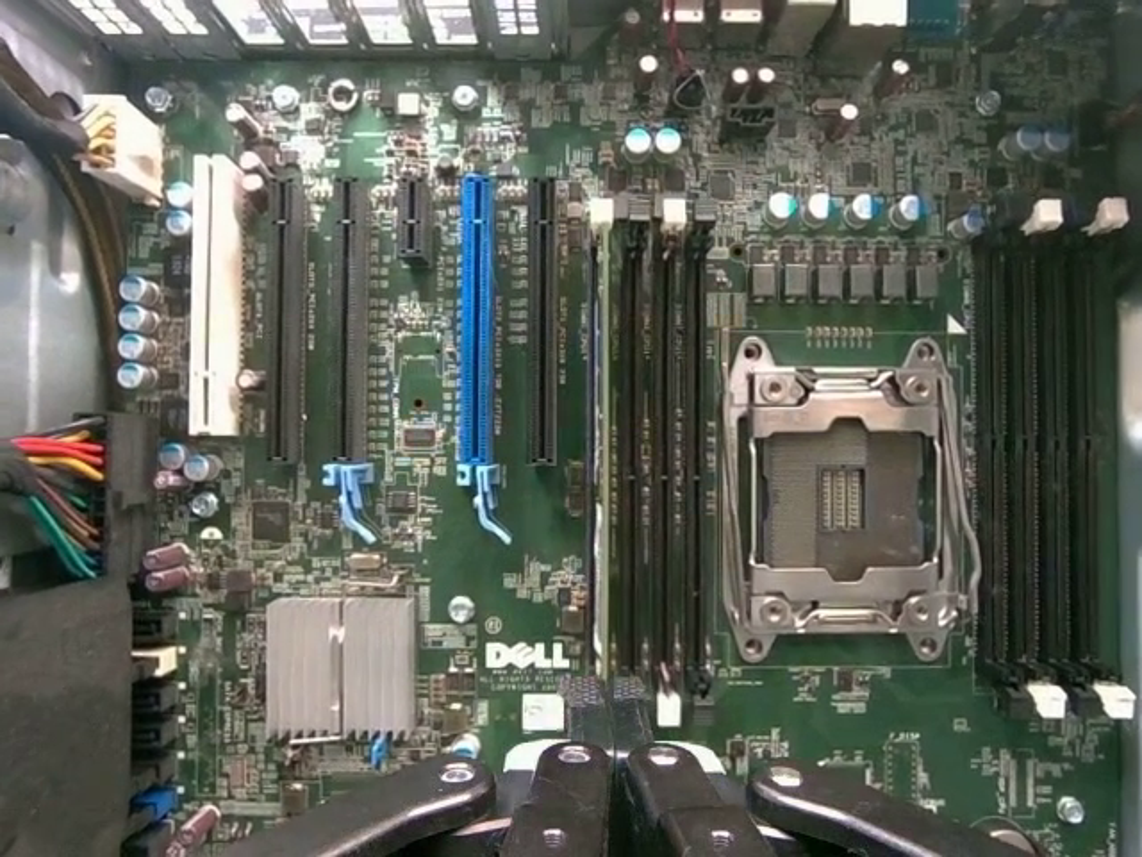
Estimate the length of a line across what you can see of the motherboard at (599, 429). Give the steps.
Real size ≈ 30.8 cm
Opposite edges: (163, 429), (1112, 429)
Size in the image = 1112 - 163 = 949 px
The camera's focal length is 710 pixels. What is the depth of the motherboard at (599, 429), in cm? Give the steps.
Depth = focal length × real size / size in the image = 710 × 30.8 / 949 = 23.0 cm
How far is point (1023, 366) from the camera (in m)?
0.225
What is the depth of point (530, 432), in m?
0.223
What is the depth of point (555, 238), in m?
0.223
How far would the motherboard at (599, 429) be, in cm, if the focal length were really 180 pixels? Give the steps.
Depth = focal length × real size / size in the image = 180 × 30.8 / 949 = 5.8 cm
